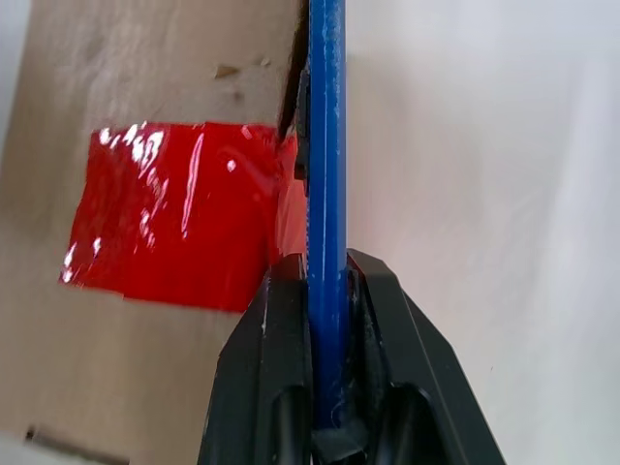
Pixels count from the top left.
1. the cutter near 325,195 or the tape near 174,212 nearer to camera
The closer one is the cutter.
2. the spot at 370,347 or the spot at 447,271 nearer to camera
The closer one is the spot at 370,347.
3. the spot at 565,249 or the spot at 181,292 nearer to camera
The closer one is the spot at 181,292.
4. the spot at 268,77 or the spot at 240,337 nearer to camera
The closer one is the spot at 240,337.
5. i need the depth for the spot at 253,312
The spot at 253,312 sits about 7.2 centimetres away.
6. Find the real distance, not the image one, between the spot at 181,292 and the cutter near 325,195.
My estimate is 6.3 centimetres.
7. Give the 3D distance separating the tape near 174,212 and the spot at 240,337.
5.9 centimetres or so.
